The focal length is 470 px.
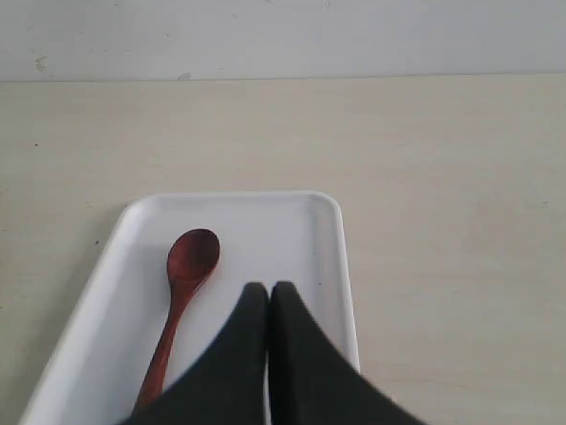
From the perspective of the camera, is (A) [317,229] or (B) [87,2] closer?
(A) [317,229]

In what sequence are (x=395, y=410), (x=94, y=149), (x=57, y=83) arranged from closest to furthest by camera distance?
(x=395, y=410) < (x=94, y=149) < (x=57, y=83)

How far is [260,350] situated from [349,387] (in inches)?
0.73

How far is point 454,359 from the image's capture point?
30.5 cm

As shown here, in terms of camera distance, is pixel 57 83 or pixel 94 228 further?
pixel 57 83

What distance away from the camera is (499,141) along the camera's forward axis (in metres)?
0.496

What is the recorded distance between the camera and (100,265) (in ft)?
1.222

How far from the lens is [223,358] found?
81 millimetres

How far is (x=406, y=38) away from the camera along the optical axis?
599mm

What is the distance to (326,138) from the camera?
1.710 feet

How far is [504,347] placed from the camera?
310 mm

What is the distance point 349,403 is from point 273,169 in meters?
0.416

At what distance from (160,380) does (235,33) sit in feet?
1.548

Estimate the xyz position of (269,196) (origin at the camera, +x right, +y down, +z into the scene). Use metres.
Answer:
(-0.013, -0.015, 0.432)

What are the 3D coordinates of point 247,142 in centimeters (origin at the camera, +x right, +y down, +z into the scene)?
(-4.0, -8.0, 52.5)

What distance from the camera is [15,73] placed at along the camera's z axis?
678mm

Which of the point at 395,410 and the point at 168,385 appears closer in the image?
the point at 395,410

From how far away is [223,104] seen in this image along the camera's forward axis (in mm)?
601

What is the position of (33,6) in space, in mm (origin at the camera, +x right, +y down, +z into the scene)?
(-329, -272, 605)

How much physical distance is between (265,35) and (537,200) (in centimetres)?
38.5

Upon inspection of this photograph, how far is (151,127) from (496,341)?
0.431 m

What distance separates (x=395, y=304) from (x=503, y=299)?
2.97 inches

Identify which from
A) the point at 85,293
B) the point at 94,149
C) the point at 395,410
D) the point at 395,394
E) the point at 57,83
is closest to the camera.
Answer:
the point at 395,410
